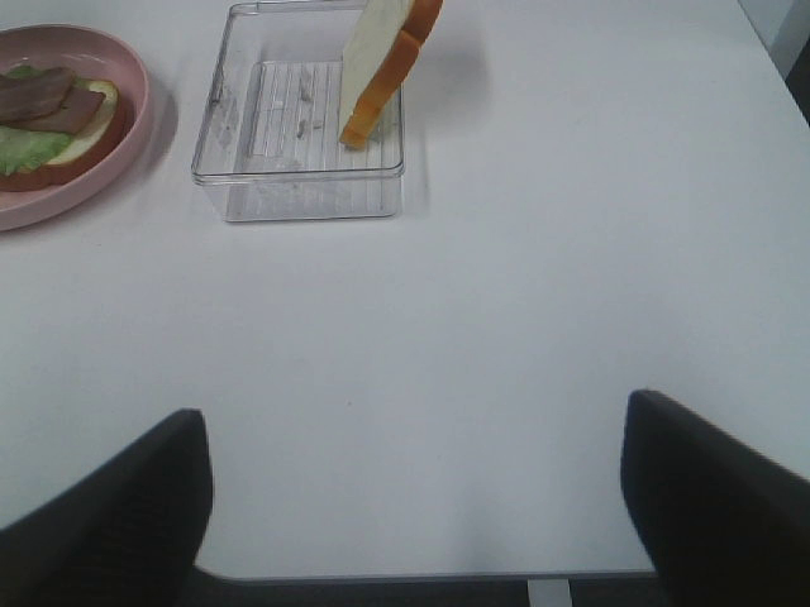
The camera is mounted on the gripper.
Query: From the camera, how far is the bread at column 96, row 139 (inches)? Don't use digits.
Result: eighteen inches
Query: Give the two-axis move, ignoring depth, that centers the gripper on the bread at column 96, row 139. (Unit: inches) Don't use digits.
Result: eight inches left, then zero inches up
